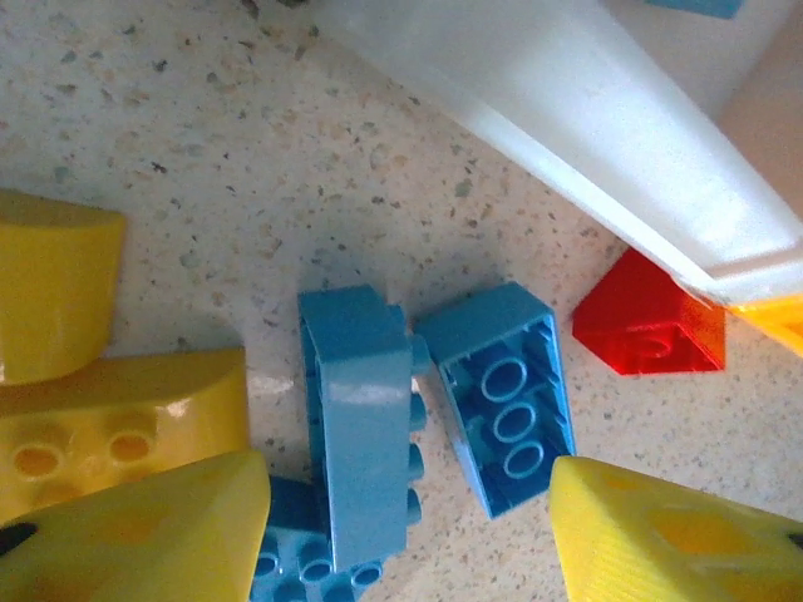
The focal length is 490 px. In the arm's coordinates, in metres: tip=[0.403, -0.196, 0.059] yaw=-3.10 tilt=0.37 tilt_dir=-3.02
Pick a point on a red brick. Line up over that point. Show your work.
Red brick: pixel (653, 329)
Going straight down, the gripper lands at: (383, 429)
Offset right in the picture ≈ 0.084 m
Offset up in the picture ≈ 0.004 m
Picture right, in the arm's axes = (cos(yaw), sin(yaw)) = (cos(-3.10), sin(-3.10)) = (-0.999, -0.042)
Picture up, in the arm's axes = (-sin(yaw), cos(yaw)) = (0.042, -0.999)
Move = offset right × picture right + offset up × picture up = 0.084 × (-0.999, -0.042) + 0.004 × (0.042, -0.999) = (-0.084, -0.008) m
New position = tip + move = (0.403, -0.196) + (-0.084, -0.008) = (0.319, -0.204) m
Length of the move = √((-0.084)² + (-0.008)²) = 0.084 m
Already lined up (within 0.02 m)? 0.084 ≥ 0.02, so no
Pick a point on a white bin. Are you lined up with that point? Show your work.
White bin: pixel (602, 113)
Going straight down, the gripper lands at: (383, 429)
Offset right in the picture ≈ 0.036 m
Offset up in the picture ≈ 0.065 m
Picture right, in the arm's axes = (cos(yaw), sin(yaw)) = (cos(-3.10), sin(-3.10)) = (-0.999, -0.042)
Picture up, in the arm's axes = (-sin(yaw), cos(yaw)) = (0.042, -0.999)
Move = offset right × picture right + offset up × picture up = 0.036 × (-0.999, -0.042) + 0.065 × (0.042, -0.999) = (-0.033, -0.066) m
New position = tip + move = (0.403, -0.196) + (-0.033, -0.066) = (0.370, -0.262) m
Length of the move = √((-0.033)² + (-0.066)²) = 0.074 m
Lined up (within 0.02 m)? 0.074 ≥ 0.02, so no
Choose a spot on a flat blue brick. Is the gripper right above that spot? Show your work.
Flat blue brick: pixel (496, 415)
Going straight down, the gripper lands at: (383, 429)
Offset right in the picture ≈ 0.034 m
Offset up in the picture ≈ -0.011 m, after correcting for the viewing angle (in raw pixels, the point is above the landing spot)
Picture right, in the arm's axes = (cos(yaw), sin(yaw)) = (cos(-3.10), sin(-3.10)) = (-0.999, -0.042)
Picture up, in the arm's axes = (-sin(yaw), cos(yaw)) = (0.042, -0.999)
Move = offset right × picture right + offset up × picture up = 0.034 × (-0.999, -0.042) + (-0.011) × (0.042, -0.999) = (-0.034, 0.010) m
New position = tip + move = (0.403, -0.196) + (-0.034, 0.010) = (0.369, -0.186) m
Length of the move = √((-0.034)² + 0.010²) = 0.035 m
Lined up (within 0.02 m)? 0.035 ≥ 0.02, so no
